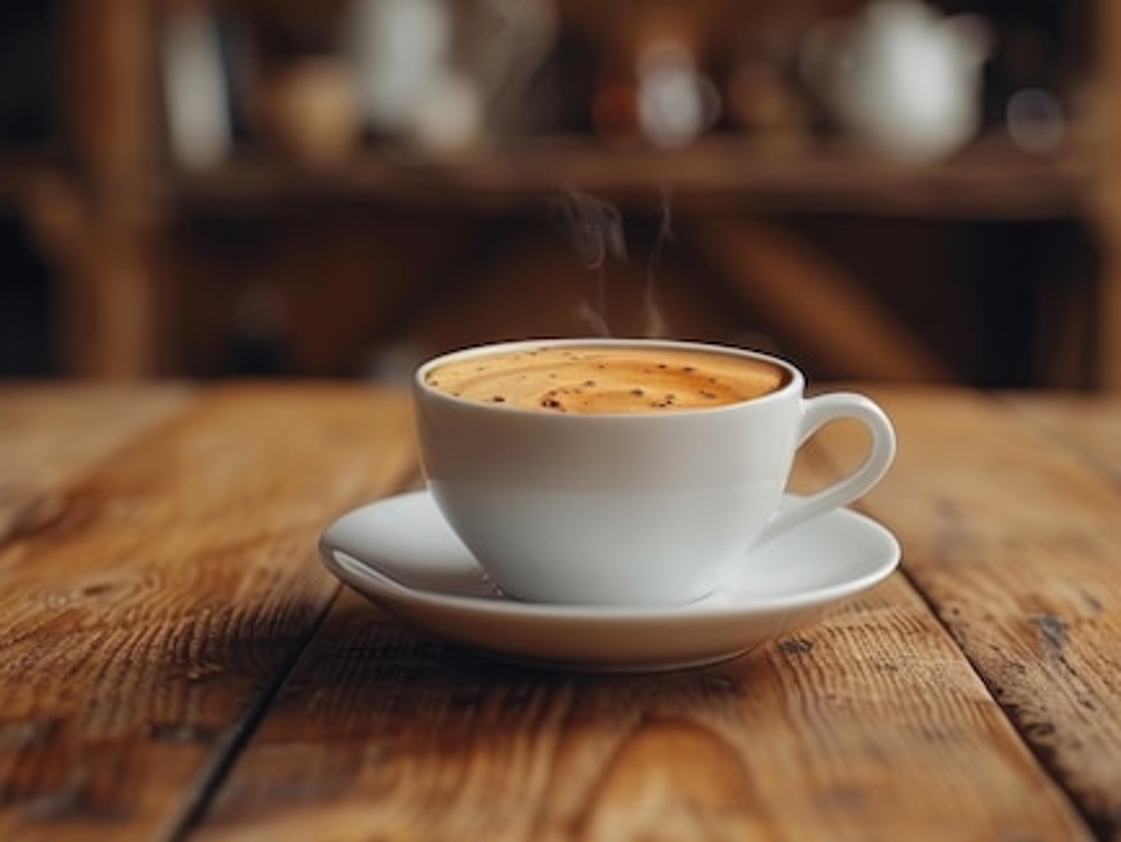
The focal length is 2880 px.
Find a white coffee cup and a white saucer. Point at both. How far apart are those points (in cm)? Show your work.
White coffee cup: at (627, 480), depth ≈ 72.6 cm
White saucer: at (599, 636), depth ≈ 69.7 cm
Difference in the image plane ≈ 3.8 cm
Depth difference = 72.6 - 69.7 = 2.9 cm
Straight-line distance = √(difference in the image plane² + depth difference²) = √(3.8² + 2.9²) = 4.8 cm
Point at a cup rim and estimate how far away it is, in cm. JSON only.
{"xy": [601, 340], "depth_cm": 79.2}
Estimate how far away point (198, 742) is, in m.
0.68
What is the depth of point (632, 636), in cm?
69.6
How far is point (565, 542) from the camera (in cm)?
73.6
